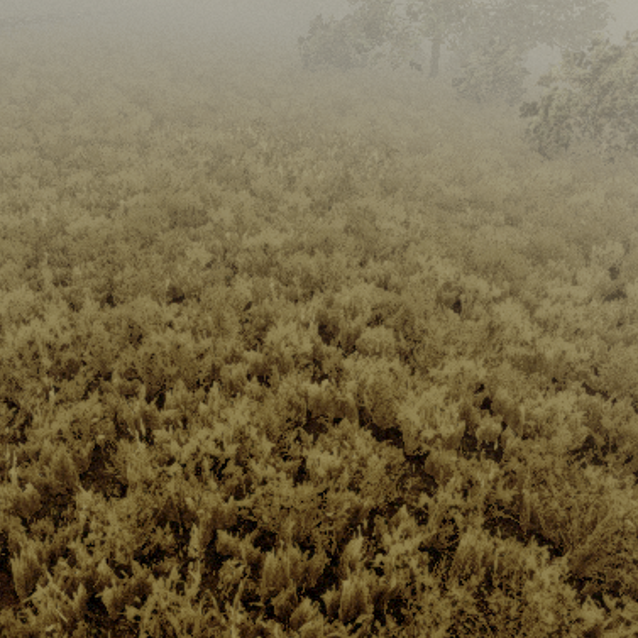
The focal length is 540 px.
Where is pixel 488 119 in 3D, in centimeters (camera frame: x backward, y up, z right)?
(-1788, 661, 553)

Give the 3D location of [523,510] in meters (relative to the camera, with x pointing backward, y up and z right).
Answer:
(-4.40, -1.48, 1.59)

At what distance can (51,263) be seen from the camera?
7.35m

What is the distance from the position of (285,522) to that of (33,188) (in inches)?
336

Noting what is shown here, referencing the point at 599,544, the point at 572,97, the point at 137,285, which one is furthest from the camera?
the point at 572,97

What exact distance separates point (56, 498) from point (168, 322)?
239 cm

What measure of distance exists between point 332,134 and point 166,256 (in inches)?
300

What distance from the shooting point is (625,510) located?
3.85m

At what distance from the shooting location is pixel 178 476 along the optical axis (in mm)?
4106

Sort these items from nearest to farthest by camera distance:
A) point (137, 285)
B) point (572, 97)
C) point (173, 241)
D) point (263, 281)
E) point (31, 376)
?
point (31, 376) → point (137, 285) → point (263, 281) → point (173, 241) → point (572, 97)

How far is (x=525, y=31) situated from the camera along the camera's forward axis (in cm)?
2351

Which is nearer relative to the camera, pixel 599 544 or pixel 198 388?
pixel 599 544

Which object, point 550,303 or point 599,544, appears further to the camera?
point 550,303

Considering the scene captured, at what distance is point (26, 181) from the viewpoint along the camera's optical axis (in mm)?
9214

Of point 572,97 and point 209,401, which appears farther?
point 572,97

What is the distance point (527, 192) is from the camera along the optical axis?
1112cm

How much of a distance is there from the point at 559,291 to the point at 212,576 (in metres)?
5.69

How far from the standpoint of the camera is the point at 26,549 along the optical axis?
3594 millimetres

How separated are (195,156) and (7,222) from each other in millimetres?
4922

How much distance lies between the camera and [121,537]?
355 cm

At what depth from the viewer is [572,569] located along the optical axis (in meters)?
4.12

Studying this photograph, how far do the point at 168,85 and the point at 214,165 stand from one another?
30.8 ft

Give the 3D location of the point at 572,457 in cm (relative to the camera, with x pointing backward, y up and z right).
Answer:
(-475, -116, 213)
